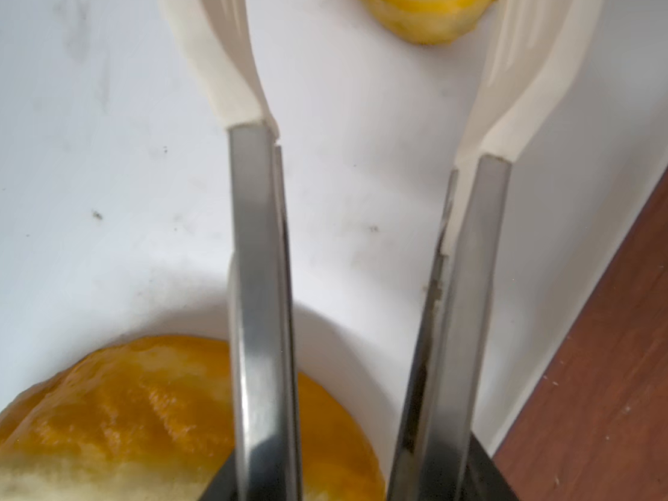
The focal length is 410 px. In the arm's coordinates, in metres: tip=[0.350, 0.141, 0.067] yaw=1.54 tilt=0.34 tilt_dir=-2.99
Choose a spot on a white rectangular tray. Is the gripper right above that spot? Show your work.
White rectangular tray: pixel (16, 218)
Going straight down, the gripper lands at: (371, 351)
Offset right in the image ≈ -0.131 m
Offset up in the image ≈ 0.043 m
Image right, in the arm's axes = (cos(yaw), sin(yaw)) = (cos(1.54), sin(1.54)) = (0.031, 1.000)
Image up, in the arm's axes = (-sin(yaw), cos(yaw)) = (-1.000, 0.031)
Move = offset right * image right + offset up * image up = -0.131 * (0.031, 1.000) + 0.043 * (-1.000, 0.031) = (-0.047, -0.130) m
Goal = tip + move = (0.350, 0.141) + (-0.047, -0.130) = (0.303, 0.011) m
Length of the move = sqrt((-0.047)^2 + (-0.130)^2) = 0.138 m
Lined up (within 0.02 m)? 0.138 >= 0.02, so no
